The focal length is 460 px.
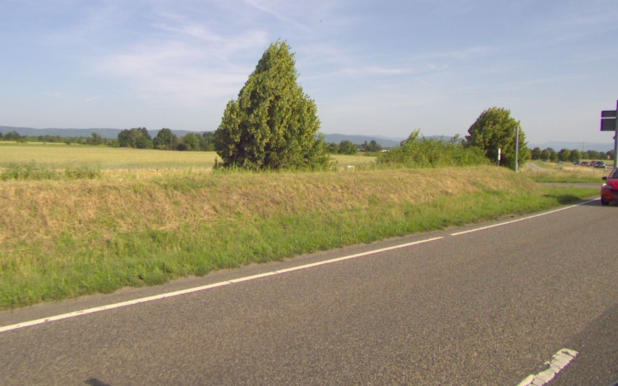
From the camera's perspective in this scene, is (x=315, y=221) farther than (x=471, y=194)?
No

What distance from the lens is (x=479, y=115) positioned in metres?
49.8

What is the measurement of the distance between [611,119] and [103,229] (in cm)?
4925

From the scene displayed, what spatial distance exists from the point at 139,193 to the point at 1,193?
226 cm

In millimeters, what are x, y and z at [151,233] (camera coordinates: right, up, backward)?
(-2590, -639, -7300)

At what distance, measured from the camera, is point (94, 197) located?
7431 mm

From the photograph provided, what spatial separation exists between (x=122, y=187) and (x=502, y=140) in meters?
44.3

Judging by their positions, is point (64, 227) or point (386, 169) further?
point (386, 169)

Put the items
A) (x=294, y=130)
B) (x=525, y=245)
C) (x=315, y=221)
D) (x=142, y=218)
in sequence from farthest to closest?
(x=294, y=130) → (x=315, y=221) → (x=525, y=245) → (x=142, y=218)

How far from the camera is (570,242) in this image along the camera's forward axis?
369 inches

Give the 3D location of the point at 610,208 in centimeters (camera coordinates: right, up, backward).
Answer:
(995, -46, -1662)

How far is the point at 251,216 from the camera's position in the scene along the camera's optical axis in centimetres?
920

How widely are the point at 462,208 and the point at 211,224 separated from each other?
826 centimetres

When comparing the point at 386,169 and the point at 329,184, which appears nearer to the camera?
the point at 329,184

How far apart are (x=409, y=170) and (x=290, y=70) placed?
6342 mm

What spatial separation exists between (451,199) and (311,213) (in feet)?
19.8

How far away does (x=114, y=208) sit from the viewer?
7.43 m

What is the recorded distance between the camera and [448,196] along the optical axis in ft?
49.5

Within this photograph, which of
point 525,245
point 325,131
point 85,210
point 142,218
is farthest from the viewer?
point 325,131

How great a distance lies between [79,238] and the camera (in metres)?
6.61

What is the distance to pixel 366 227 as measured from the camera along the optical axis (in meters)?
9.78

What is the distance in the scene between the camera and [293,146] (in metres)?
17.8

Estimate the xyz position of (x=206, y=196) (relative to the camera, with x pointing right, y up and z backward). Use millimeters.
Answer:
(-2054, -66, -9019)
